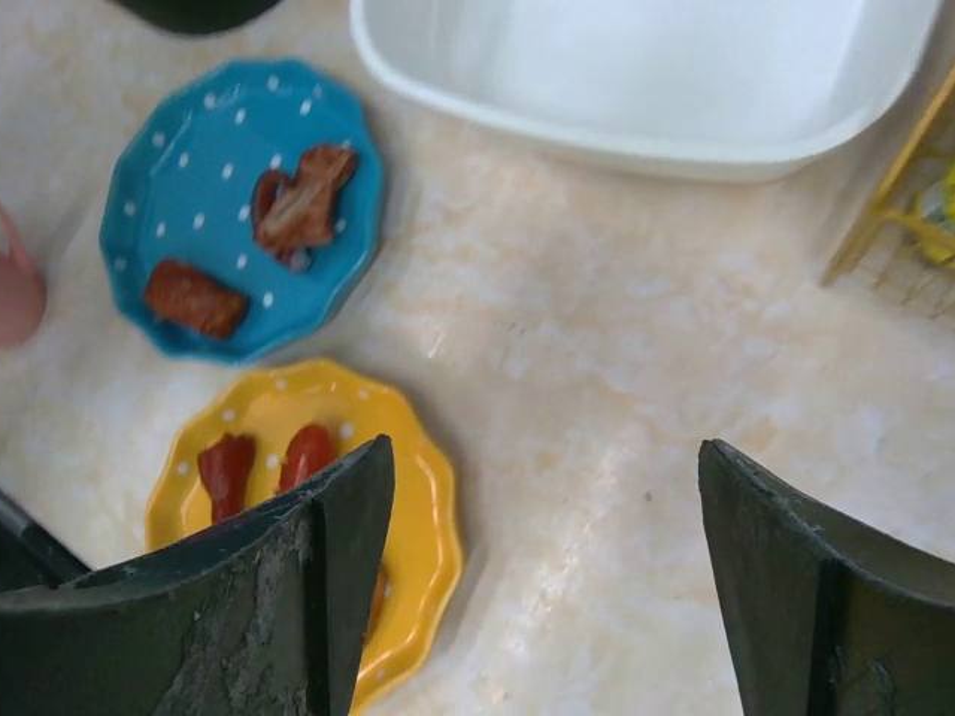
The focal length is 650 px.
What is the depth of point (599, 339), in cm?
35.5
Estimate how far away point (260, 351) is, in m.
0.371
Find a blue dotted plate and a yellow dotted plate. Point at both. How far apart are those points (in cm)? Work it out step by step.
Blue dotted plate: pixel (243, 120), depth ≈ 41.8 cm
Yellow dotted plate: pixel (284, 399), depth ≈ 38.0 cm
Gap across the image ≈ 18.5 cm
Depth gap = 41.8 − 38.0 = 3.8 cm
Distance = √(gap across the image² + depth gap²) = √(18.5² + 3.8²) = 18.9 cm
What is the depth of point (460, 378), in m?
0.369
